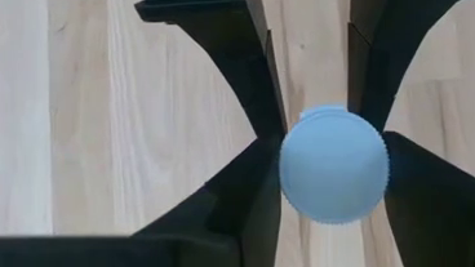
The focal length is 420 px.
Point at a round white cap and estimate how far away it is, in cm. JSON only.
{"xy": [333, 148], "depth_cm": 9.7}
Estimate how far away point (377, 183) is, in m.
0.096
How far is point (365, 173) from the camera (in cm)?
9.6
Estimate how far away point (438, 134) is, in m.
0.326
